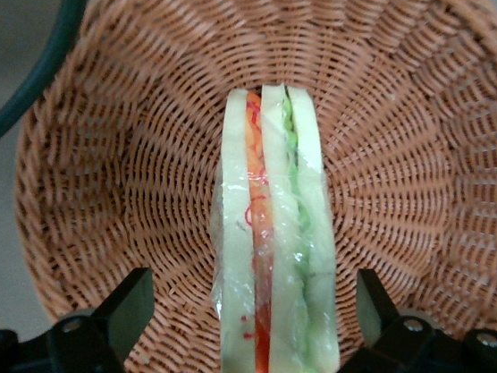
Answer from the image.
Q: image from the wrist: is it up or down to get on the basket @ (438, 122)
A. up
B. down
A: A. up
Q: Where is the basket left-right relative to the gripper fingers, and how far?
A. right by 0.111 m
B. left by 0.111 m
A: A. right by 0.111 m
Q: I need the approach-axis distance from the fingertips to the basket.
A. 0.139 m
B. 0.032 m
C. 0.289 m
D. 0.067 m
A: D. 0.067 m
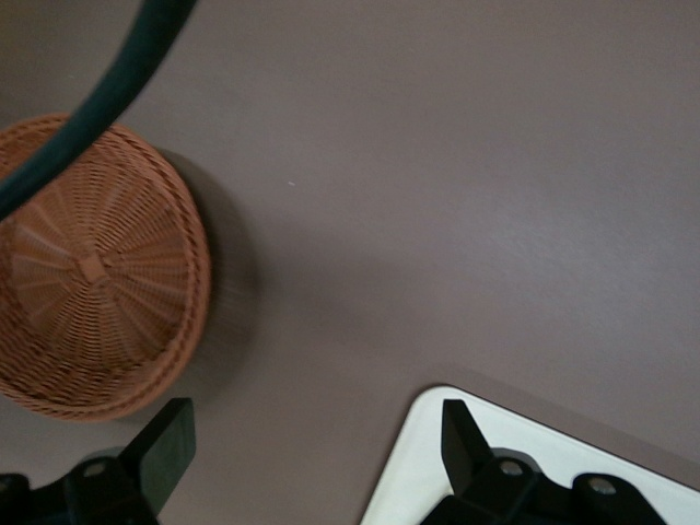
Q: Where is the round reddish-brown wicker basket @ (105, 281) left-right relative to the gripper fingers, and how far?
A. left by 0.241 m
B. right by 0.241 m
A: A. left by 0.241 m
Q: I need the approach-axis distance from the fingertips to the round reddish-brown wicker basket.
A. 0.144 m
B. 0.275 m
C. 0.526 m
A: B. 0.275 m
